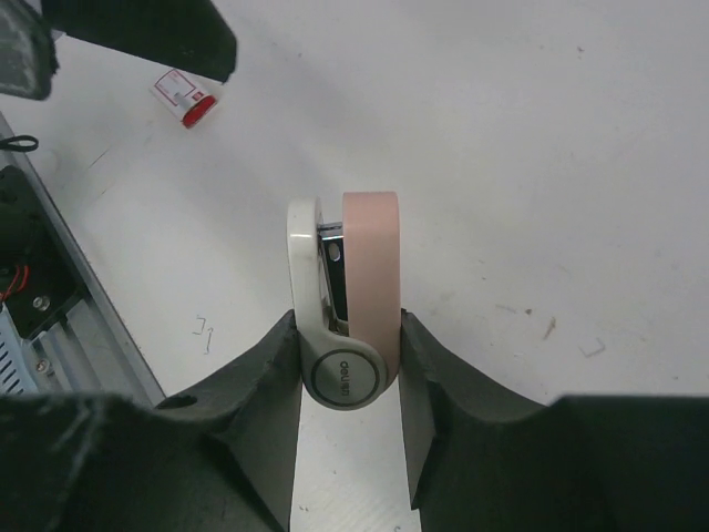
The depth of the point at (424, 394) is 9 cm.
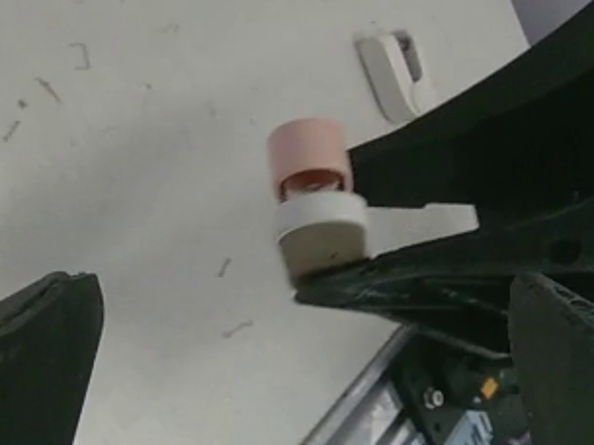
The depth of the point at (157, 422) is 37 cm.
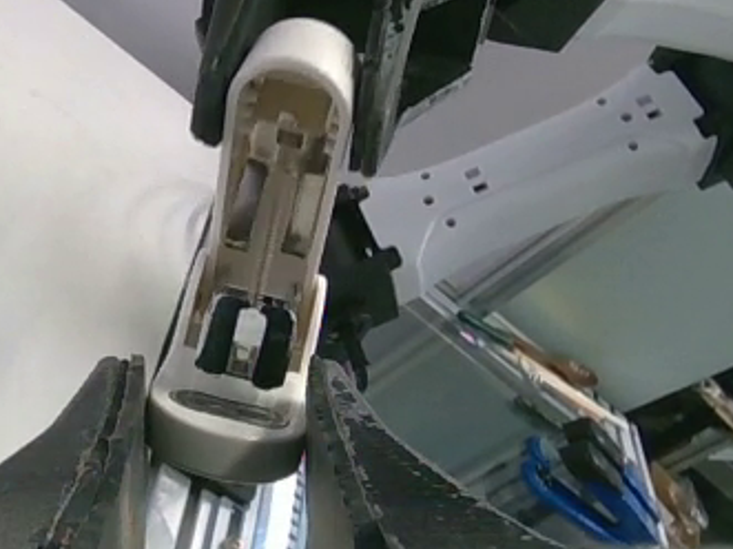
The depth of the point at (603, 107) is 51 cm.
